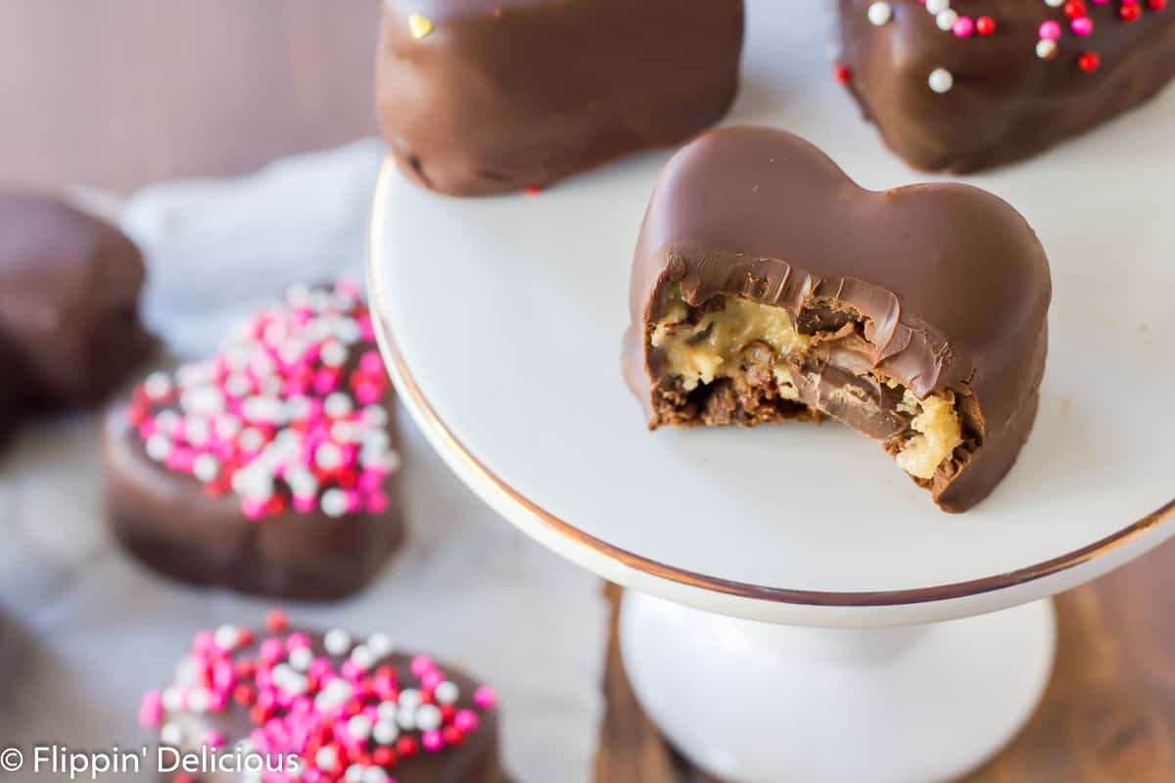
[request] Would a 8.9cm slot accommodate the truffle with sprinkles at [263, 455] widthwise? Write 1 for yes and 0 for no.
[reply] 1
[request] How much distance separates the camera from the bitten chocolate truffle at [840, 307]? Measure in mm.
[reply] 223mm
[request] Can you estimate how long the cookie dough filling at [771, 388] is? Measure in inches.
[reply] 1.5in
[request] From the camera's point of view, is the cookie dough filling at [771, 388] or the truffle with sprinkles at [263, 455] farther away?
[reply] the truffle with sprinkles
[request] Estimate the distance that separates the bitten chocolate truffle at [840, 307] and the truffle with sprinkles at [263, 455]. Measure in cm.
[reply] 11.8cm
